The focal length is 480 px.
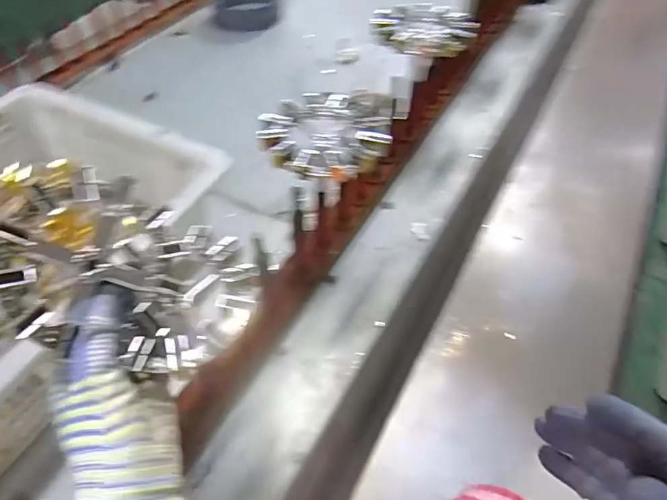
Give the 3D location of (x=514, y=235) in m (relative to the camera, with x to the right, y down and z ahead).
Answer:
(0.323, -0.027, 0.878)

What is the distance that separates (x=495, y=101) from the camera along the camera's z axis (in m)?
0.823

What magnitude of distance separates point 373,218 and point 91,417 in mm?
456

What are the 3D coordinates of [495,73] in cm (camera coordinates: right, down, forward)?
(28.8, -31.7, 86.0)

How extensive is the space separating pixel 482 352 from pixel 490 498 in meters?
0.281

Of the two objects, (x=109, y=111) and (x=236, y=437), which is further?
(x=109, y=111)

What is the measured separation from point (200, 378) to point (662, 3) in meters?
1.471

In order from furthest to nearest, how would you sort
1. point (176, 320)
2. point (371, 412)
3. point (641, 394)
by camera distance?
point (641, 394)
point (371, 412)
point (176, 320)

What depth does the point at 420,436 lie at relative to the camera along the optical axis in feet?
2.130

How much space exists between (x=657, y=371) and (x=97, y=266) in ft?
4.636

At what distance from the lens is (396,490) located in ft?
2.020

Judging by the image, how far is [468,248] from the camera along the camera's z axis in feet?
2.783

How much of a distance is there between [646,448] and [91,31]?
3.483 ft

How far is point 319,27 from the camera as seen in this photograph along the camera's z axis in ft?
3.332

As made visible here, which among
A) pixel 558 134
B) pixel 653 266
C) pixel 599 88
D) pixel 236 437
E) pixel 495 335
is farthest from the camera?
pixel 653 266

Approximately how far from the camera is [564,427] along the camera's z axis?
12.01 inches

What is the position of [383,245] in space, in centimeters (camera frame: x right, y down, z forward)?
(6.5, -0.7, 63.1)

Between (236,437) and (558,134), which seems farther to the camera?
(558,134)

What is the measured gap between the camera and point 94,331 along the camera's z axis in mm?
286

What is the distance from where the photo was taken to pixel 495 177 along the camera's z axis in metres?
0.897

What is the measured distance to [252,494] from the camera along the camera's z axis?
45.3 centimetres

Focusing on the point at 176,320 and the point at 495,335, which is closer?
the point at 176,320

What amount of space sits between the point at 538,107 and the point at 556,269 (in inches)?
16.98
